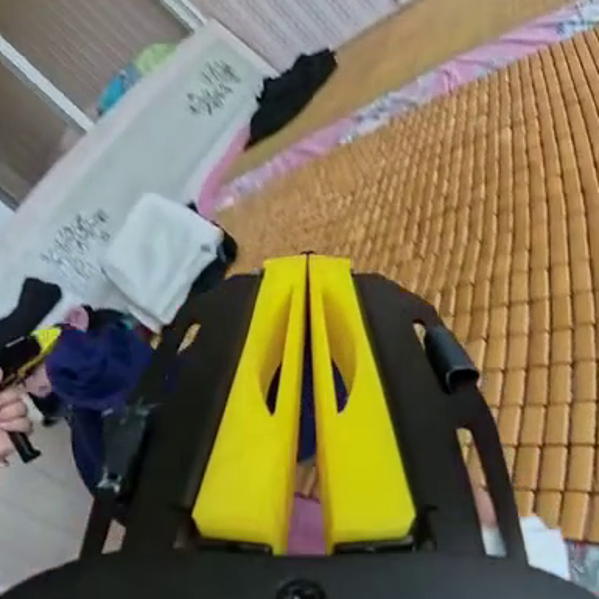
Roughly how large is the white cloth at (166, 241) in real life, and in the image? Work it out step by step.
Actual span: about 26.9 cm
Edges: (127, 300), (190, 208)
Span in the image = sqrt((190 - 127)^2 + (300 - 208)^2) = 112 px
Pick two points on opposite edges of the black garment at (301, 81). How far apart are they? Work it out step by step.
Actual span: about 43.7 cm
Edges: (251, 123), (333, 56)
Span in the image = sqrt((333 - 251)^2 + (123 - 56)^2) = 106 px
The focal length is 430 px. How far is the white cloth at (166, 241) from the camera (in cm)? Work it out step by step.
Distance = focal length * actual span / span in the image = 430 * 26.9 / 112 = 103.3 cm
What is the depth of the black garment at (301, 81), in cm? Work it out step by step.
Distance = focal length * actual span / span in the image = 430 * 43.7 / 106 = 177.3 cm
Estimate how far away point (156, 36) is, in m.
1.957
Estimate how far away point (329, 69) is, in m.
1.661
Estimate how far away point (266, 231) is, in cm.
102.7
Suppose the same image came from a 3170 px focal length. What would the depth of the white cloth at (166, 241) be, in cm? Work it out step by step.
Distance = focal length * actual span / span in the image = 3170 * 26.9 / 112 = 761.4 cm
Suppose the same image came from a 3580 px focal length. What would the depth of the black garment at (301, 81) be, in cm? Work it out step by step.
Distance = focal length * actual span / span in the image = 3580 * 43.7 / 106 = 1475.9 cm
